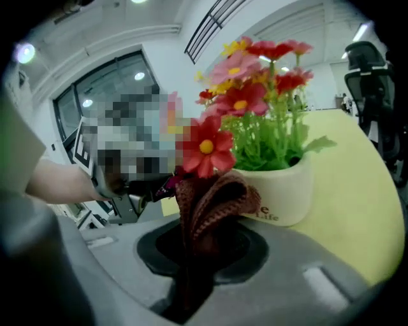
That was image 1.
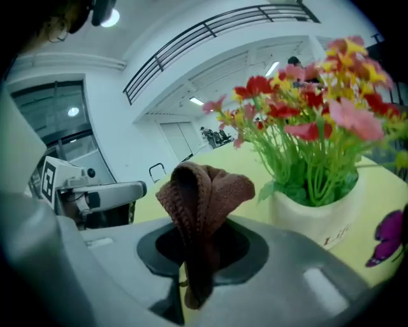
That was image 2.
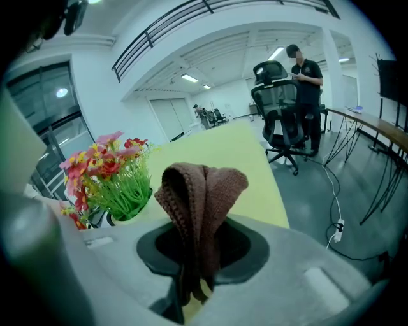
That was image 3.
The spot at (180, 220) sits 0.07 m from the camera.
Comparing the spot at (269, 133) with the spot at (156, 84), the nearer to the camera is the spot at (269, 133).
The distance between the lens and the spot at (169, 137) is 4.22 m.
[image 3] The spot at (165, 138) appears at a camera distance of 3.74 m.
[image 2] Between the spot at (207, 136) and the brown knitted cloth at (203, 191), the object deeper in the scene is the spot at (207, 136).
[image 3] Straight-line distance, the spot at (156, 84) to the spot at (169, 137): 2.29 m.
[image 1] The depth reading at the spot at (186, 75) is 2.31 m.
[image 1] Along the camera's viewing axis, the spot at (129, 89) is 2.01 m out.
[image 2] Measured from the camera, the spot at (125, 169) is 2.08 m away.
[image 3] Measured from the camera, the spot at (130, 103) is 2.33 m away.
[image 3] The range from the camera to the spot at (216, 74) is 3.60 m.
